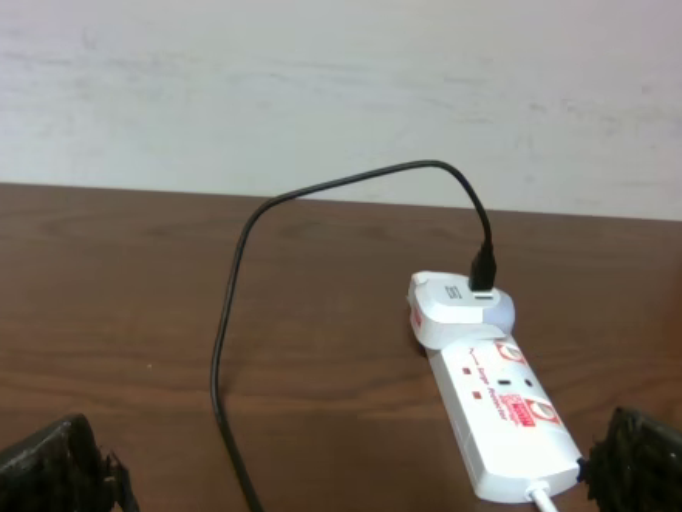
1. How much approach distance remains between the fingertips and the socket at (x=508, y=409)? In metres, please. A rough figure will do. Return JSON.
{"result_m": 0.17}
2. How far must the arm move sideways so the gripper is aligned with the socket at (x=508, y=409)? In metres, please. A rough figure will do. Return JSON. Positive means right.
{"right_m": 0.10}
